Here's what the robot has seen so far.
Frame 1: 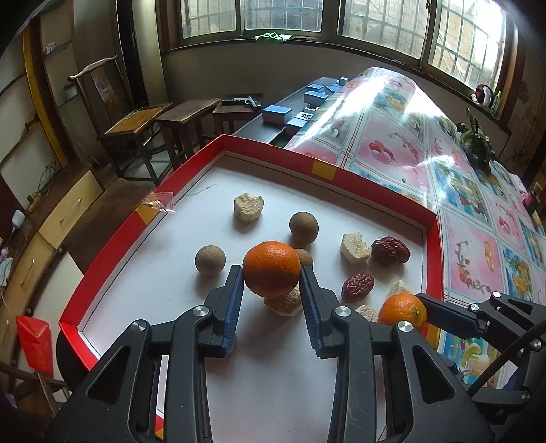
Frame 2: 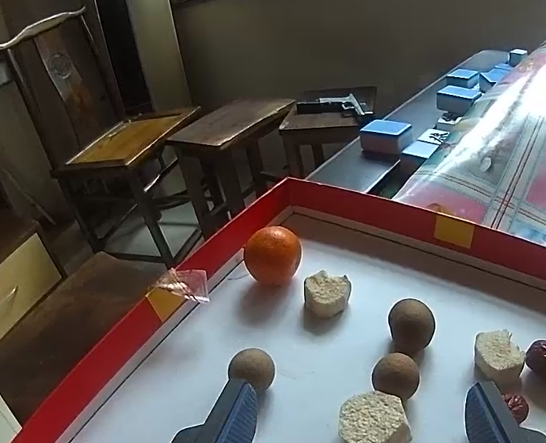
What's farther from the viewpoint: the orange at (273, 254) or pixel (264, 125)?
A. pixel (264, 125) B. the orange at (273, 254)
A. pixel (264, 125)
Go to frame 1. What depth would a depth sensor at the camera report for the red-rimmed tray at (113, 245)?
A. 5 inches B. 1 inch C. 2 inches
A. 5 inches
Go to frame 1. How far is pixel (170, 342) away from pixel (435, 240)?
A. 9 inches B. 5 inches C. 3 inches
A. 9 inches
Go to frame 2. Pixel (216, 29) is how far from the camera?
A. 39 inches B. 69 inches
B. 69 inches
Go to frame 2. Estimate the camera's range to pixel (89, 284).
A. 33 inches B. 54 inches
A. 33 inches
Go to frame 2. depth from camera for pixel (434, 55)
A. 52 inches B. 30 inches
A. 52 inches
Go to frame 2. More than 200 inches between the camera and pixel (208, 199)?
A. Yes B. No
B. No
